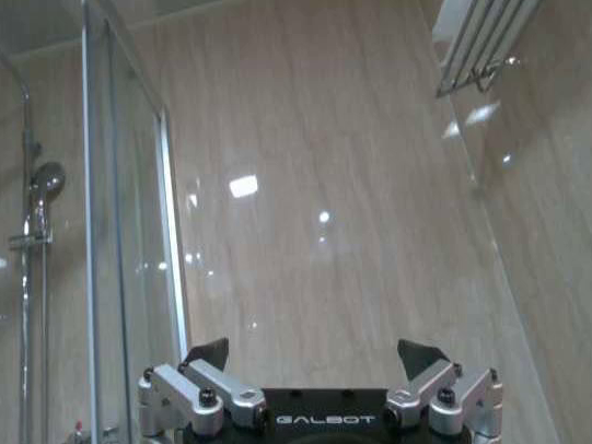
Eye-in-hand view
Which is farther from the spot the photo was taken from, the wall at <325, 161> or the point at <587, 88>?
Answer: Probably the wall at <325, 161>.
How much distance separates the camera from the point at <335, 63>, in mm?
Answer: That's 1284 mm.
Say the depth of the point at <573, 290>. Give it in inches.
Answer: Approximately 32.2 in.
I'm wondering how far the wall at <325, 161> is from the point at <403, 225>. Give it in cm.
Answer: roughly 29.8 cm
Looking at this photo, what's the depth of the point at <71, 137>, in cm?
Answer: Its depth is about 126.0 cm.
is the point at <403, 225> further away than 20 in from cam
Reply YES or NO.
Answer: YES
